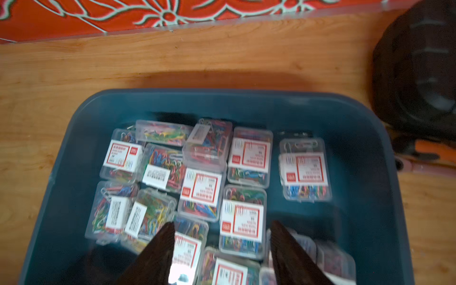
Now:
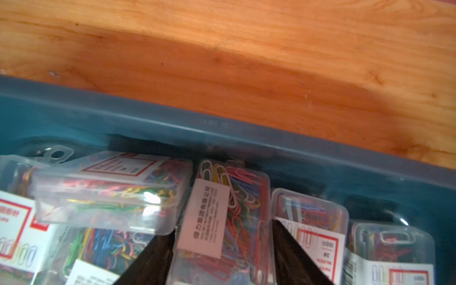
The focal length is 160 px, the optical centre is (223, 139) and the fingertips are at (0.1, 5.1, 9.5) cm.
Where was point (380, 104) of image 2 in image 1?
[300, 80]
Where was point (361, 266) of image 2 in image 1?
[281, 157]
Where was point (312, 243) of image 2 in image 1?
[252, 147]
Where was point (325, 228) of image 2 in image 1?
[259, 140]
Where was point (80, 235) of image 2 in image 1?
[148, 157]
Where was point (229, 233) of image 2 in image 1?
[208, 139]
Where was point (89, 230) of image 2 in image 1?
[151, 156]
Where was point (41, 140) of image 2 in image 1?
[129, 124]
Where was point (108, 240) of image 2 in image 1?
[159, 159]
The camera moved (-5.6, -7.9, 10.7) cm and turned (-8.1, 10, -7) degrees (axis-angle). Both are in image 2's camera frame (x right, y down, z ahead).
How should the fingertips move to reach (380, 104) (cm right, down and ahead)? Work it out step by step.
Same point in image 1: (300, 80)
Lens distortion: small
With the camera's turn undone = (300, 80) rotated by (8.1, -10, 7) degrees = (279, 66)
Disparity in x = 279 − 380 = -101 px
Pixels from centre = 279 − 223 = 56 px
Depth = (focal length × move right − pixels from centre × move ahead) / disparity = (160 × (-5.6) − 56 × 10.7) / (-101) = (-896 − 599.2) / (-101) = -1495.2 / (-101) = 14.8 cm
Right of the camera ≈ 14.6 cm
Down from the camera ≈ -3.0 cm
Offset = (right, down, depth) − fingertips = (14.6, -3.0, 14.8) − (0.1, 5.1, 9.5) = (14.5, -8.1, 5.3) cm
Between the fingers? no
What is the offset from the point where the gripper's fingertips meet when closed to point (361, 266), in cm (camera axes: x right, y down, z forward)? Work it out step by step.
Same point in image 1: (281, 157)
Lens distortion: small
With the camera's turn undone = (281, 157) rotated by (8.1, -10, 7) degrees = (250, 139)
Disparity in y = 139 − 266 = -127 px
Pixels from centre = 139 − 139 = 0 px
Depth = (focal length × move down − pixels from centre × move ahead) / disparity = (160 × (-7.9) − 0 × 10.7) / (-127) = (-1264 − 0) / (-127) = -1264 / (-127) = 10.0 cm
Right of the camera ≈ 8.7 cm
Down from the camera ≈ 7.5 cm
Offset = (right, down, depth) − fingertips = (8.7, 7.5, 10.0) − (0.1, 5.1, 9.5) = (8.6, 2.4, 0.5) cm
Between the fingers? no
